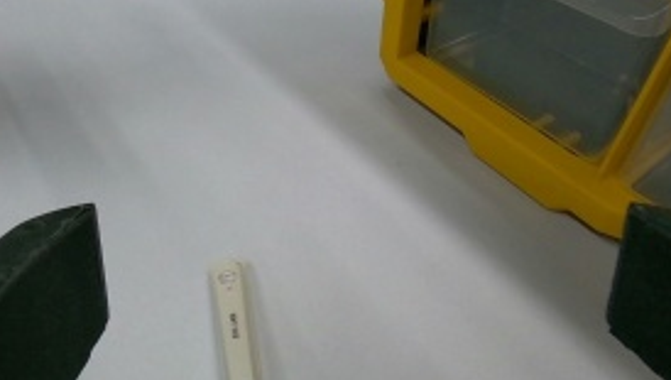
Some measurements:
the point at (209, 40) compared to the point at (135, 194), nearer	The point at (135, 194).
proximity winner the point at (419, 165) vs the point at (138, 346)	The point at (138, 346).
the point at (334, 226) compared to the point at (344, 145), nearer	The point at (334, 226).
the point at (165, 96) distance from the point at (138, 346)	6.3 inches.
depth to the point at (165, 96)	12.1 inches.
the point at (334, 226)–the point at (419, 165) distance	2.3 inches.
